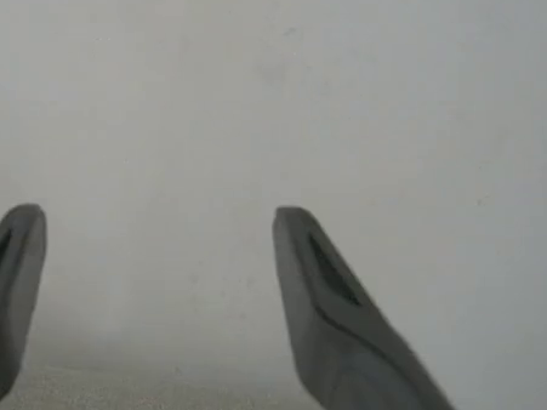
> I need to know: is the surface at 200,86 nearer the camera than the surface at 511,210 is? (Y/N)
Y
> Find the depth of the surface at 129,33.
Roughly 37.2 cm.
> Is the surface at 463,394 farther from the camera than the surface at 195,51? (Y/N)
Y
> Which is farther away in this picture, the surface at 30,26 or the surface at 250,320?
I think the surface at 250,320.
